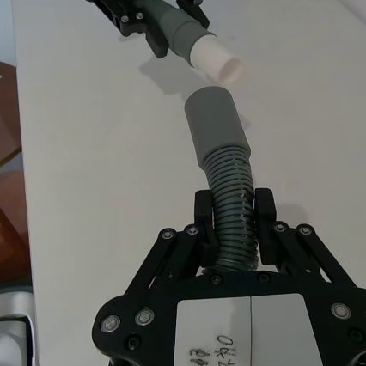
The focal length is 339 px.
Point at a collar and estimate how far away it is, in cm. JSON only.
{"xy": [212, 124], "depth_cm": 17.7}
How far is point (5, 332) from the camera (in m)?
0.659
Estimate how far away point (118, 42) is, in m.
0.425
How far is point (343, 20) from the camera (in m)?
0.460
